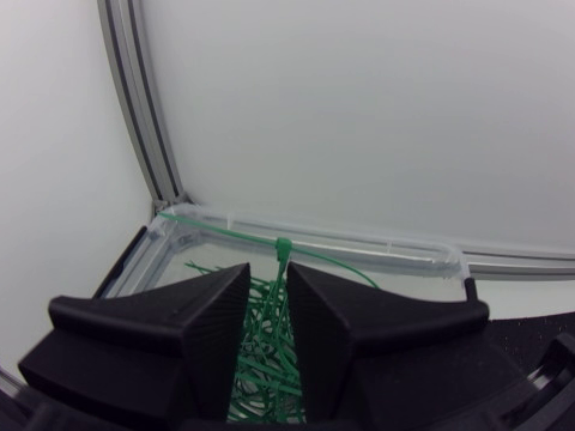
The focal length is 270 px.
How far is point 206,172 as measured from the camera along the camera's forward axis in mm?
409

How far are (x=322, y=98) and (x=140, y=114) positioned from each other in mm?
236

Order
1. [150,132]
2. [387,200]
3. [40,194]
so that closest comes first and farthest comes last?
[40,194] → [150,132] → [387,200]

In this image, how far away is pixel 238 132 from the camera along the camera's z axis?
0.35 m

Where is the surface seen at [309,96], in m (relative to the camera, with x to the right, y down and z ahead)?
(0.028, -0.140, 0.298)

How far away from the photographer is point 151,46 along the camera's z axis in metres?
0.28

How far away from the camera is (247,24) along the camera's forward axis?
0.25m

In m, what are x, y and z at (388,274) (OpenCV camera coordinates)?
(0.160, 0.095, 0.403)

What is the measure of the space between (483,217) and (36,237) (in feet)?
1.94

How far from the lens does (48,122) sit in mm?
189

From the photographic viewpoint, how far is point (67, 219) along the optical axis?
0.790ft

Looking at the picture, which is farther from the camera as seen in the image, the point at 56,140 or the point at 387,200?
the point at 387,200

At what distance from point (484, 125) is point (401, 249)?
22.3 centimetres

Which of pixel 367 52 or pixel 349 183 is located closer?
pixel 367 52

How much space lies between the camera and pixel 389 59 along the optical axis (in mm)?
246

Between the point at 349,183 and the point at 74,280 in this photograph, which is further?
the point at 349,183

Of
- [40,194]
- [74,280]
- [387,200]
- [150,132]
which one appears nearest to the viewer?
[40,194]

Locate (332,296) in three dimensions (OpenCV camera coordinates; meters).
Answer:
(0.012, 0.021, 0.067)

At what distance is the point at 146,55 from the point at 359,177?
0.33m

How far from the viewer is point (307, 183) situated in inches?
15.06

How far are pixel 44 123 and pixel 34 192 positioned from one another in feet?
0.24

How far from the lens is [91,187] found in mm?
272

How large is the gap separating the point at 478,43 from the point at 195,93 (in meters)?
0.36
